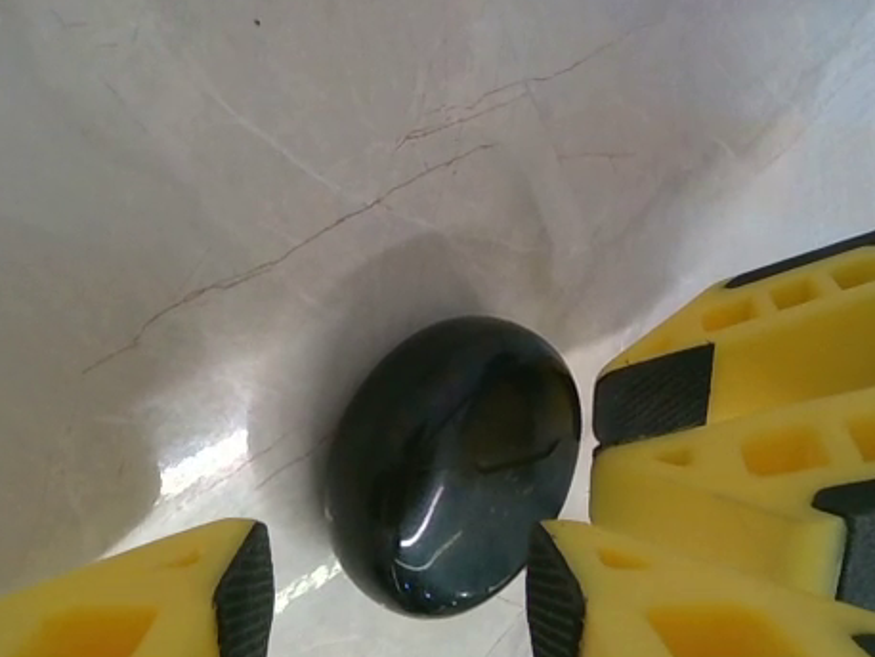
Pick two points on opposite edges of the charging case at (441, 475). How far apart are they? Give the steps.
True size ≈ 4.7 cm
Edge pixels: (364, 591), (535, 334)
Size in pixels = √((535 - 364)² + (591 - 334)²) = 309 px
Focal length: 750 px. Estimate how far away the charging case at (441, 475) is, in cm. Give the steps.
Depth = focal length · true size / size in pixels = 750 · 4.7 / 309 = 11.4 cm
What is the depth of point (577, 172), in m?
0.146
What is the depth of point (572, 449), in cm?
12.7
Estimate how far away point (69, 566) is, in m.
0.092
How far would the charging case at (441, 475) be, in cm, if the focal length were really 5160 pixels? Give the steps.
Depth = focal length · true size / size in pixels = 5160 · 4.7 / 309 = 78.5 cm
